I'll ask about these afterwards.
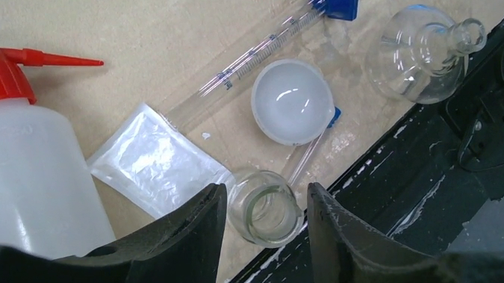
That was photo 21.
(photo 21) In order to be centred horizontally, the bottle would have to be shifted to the left.
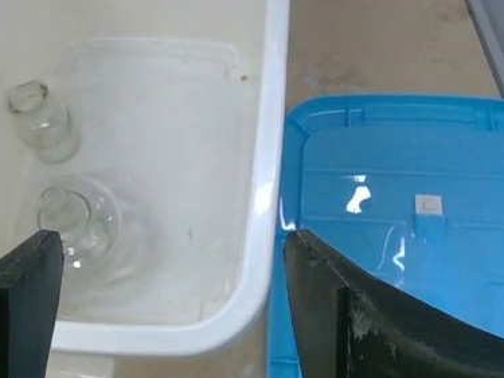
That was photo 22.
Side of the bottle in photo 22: left.
